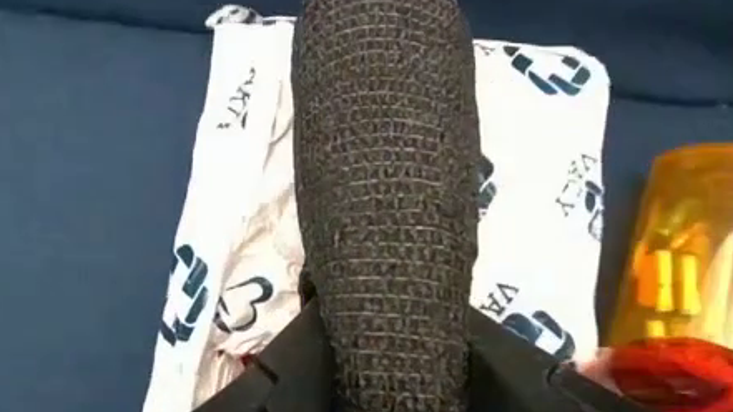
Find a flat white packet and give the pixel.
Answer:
(546, 206)

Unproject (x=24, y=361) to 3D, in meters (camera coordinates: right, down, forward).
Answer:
(-0.103, 0.047, 0.154)

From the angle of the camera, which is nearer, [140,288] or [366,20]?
[366,20]

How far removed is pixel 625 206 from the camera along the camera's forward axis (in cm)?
18.2

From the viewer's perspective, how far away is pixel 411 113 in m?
0.090

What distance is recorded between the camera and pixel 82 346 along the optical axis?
155 mm

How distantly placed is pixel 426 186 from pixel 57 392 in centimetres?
13.4

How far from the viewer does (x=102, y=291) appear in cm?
15.8

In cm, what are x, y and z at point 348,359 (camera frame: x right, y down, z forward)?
(-0.3, 2.3, 7.8)

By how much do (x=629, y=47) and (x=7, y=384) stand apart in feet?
0.716

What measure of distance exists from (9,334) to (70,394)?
0.088 feet

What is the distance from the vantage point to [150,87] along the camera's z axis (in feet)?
0.569

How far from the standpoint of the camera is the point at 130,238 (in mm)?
162

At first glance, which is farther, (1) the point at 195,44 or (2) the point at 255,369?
(1) the point at 195,44

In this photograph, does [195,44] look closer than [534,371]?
No

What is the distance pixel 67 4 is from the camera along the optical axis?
17.6 centimetres

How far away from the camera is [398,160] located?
87 mm

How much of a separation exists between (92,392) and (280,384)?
11.5 centimetres

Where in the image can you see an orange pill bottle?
(720,263)
